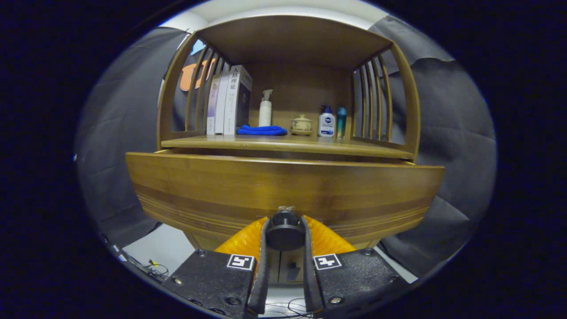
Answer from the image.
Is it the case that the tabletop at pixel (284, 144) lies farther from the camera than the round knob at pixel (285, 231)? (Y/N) Y
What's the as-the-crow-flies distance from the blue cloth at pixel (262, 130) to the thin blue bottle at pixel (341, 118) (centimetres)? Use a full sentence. The actual distance between the blue cloth at pixel (262, 130) and the thin blue bottle at pixel (341, 118) is close to 32.0 centimetres.
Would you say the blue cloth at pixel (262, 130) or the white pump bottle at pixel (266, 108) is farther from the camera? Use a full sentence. When the blue cloth at pixel (262, 130) and the white pump bottle at pixel (266, 108) are compared by camera distance, the farther is the white pump bottle.
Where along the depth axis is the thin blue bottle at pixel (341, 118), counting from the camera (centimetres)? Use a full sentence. The camera is separated from the thin blue bottle at pixel (341, 118) by 51.2 centimetres.
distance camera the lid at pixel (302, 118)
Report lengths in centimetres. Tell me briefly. The lid at pixel (302, 118) sits 47.1 centimetres from the camera.
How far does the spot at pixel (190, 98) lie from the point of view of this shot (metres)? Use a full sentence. The camera sees the spot at pixel (190, 98) at a depth of 0.271 metres.
